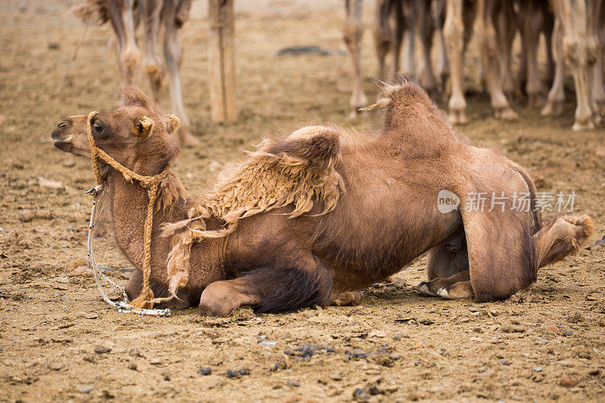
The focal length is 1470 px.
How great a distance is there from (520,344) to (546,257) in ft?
7.04

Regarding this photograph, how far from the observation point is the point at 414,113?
9.72m

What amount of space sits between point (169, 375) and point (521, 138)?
516 inches

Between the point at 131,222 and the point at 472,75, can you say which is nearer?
the point at 131,222

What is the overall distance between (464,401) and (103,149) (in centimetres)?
335

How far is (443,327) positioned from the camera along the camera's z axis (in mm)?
8547

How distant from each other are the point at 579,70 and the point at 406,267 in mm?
10625

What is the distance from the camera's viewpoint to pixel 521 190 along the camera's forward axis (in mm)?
9633

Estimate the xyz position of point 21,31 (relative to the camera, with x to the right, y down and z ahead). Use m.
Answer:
(-6.81, -4.12, 35.69)

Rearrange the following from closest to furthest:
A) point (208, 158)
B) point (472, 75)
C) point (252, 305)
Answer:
point (252, 305) < point (208, 158) < point (472, 75)

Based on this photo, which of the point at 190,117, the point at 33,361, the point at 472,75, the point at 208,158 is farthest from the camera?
the point at 472,75

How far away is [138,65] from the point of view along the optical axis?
1819cm

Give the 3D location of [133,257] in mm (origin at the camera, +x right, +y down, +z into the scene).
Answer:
(-1038, 344, 9047)

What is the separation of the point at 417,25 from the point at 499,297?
17.6m

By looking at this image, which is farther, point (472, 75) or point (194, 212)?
point (472, 75)

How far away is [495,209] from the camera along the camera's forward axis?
934cm

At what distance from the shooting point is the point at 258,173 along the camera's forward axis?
9281mm

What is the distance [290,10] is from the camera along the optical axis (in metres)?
42.3

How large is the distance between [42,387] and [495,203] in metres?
3.62

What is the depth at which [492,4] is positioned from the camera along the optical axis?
23859 mm

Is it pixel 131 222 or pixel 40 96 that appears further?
pixel 40 96

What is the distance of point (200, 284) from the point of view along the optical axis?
905 centimetres

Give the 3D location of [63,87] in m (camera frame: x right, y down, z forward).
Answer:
(-4.33, -2.06, 26.62)
